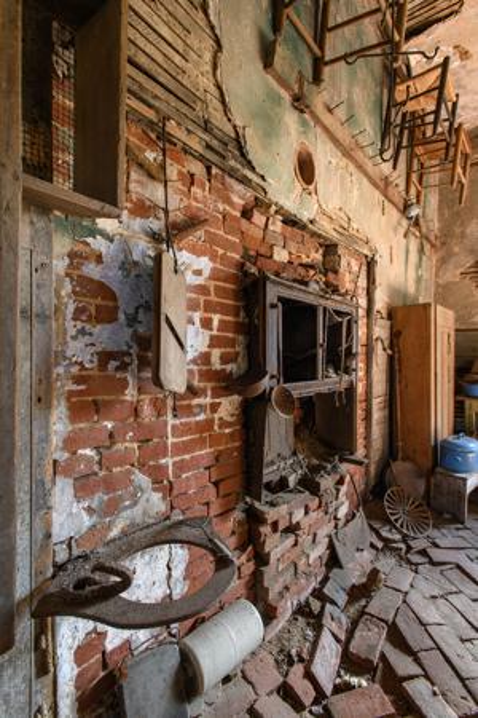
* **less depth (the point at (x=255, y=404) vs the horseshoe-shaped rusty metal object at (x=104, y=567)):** horseshoe-shaped rusty metal object at (x=104, y=567)
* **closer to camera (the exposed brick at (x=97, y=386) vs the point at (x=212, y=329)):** exposed brick at (x=97, y=386)
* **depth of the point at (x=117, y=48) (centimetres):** 105.0
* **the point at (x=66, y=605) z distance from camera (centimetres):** 102.6
